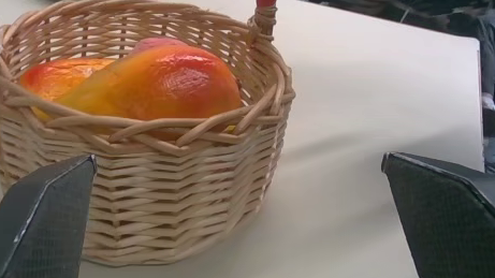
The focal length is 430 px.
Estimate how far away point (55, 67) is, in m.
0.30
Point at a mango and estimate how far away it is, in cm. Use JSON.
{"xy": [172, 81], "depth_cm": 24.9}
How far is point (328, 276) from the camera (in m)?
0.25
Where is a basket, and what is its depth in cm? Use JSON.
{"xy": [178, 183], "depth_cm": 21.9}
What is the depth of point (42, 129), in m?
0.20
